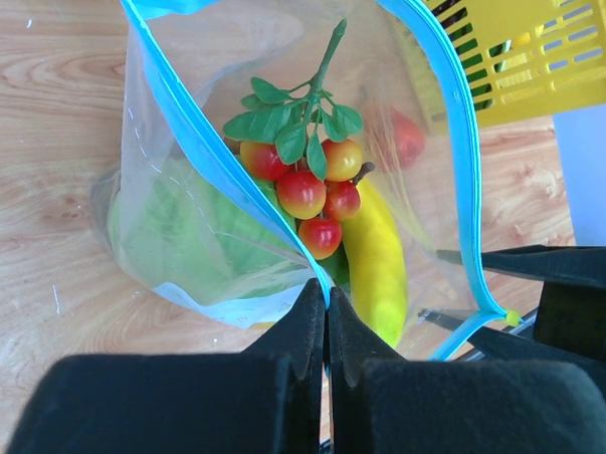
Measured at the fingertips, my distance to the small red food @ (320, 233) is 0.072 m.
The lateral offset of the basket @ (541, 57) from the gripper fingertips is 0.177 m to the right.
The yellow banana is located 0.095 m from the end effector's fingertips.
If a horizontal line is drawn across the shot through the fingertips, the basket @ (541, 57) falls above it.
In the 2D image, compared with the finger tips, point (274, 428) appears lower.
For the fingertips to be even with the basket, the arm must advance 0.256 m.
